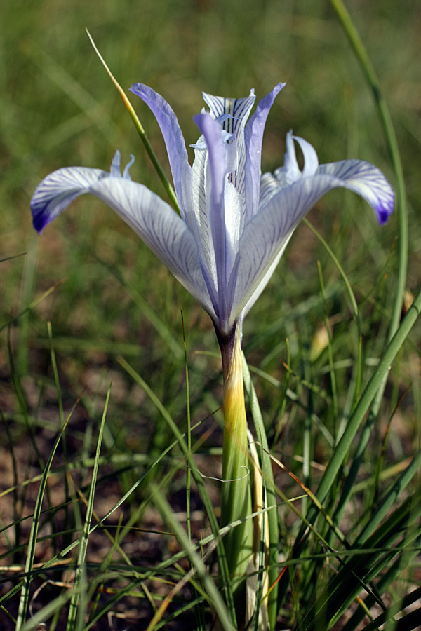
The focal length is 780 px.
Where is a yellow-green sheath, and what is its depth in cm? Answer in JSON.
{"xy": [234, 463], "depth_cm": 17.0}
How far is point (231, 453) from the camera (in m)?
0.17
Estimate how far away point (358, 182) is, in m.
0.15
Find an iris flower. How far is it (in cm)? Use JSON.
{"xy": [220, 252], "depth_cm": 16.4}
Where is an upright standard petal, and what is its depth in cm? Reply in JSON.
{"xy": [217, 206], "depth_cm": 15.8}
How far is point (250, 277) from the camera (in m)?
0.16
